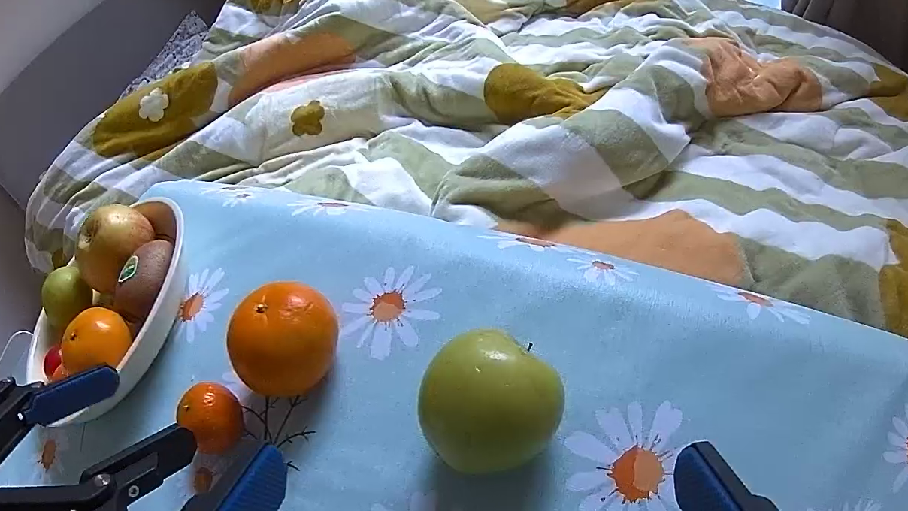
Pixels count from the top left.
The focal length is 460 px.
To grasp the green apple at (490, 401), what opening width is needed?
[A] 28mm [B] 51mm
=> [B]
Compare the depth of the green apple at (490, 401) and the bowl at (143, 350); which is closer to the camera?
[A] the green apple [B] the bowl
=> [A]
